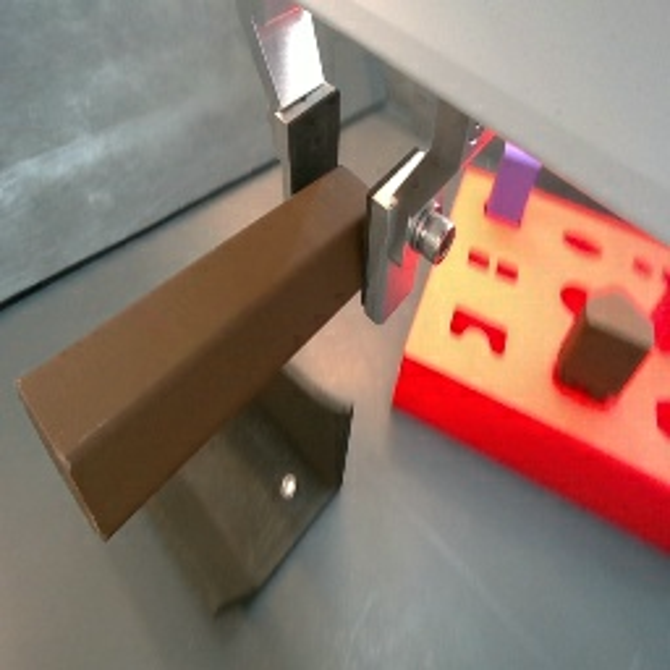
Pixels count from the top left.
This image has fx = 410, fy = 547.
In this image, the depth of pixel (626, 446) is roughly 10.5 inches.
The range offset of pixel (221, 69) beyond pixel (229, 365) is 14.5 inches.
The distance from pixel (626, 446) to pixel (247, 150) is 16.9 inches.
The distance from the camera to pixel (532, 194) is 16.7 inches.
The distance from pixel (532, 194) to pixel (229, 365) is 16.2 inches.
Between pixel (247, 150) and pixel (255, 624), the one lying at greater depth is pixel (247, 150).
The range from the camera to pixel (210, 598) is 8.4 inches.
The real-world distance between pixel (221, 69) and pixel (255, 624) is approximately 17.4 inches.
